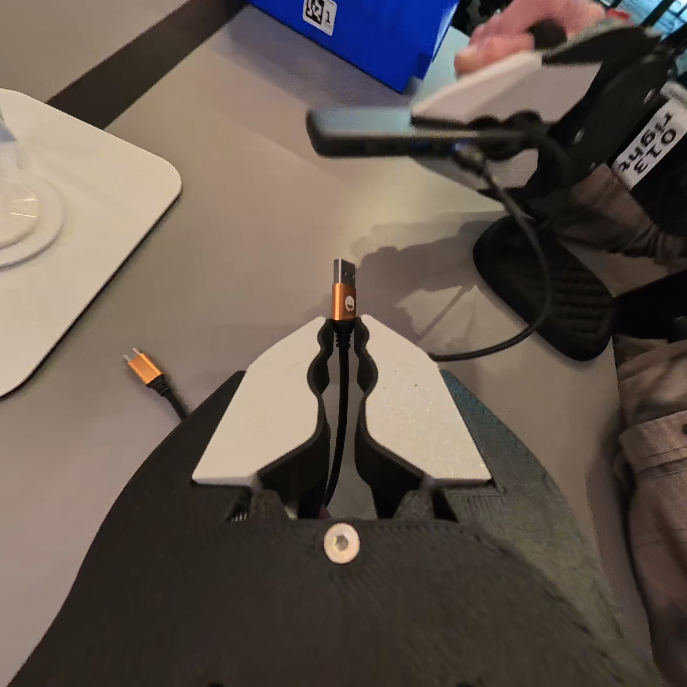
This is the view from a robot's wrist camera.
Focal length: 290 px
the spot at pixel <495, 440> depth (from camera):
7.1 cm
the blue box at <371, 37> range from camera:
35.7 cm
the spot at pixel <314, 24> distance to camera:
36.6 cm
